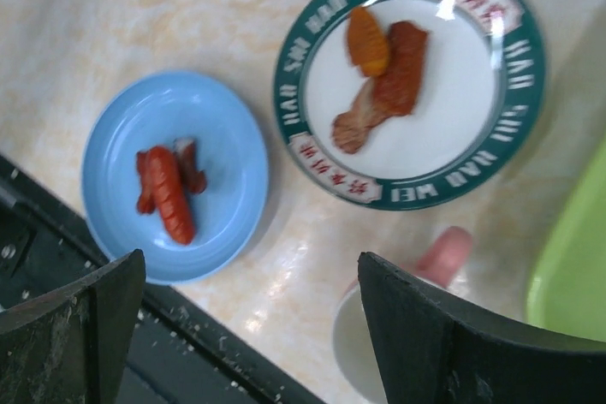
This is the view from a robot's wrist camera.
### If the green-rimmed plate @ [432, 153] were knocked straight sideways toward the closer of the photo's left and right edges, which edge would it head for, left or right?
Right

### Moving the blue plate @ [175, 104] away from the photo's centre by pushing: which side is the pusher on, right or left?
Right

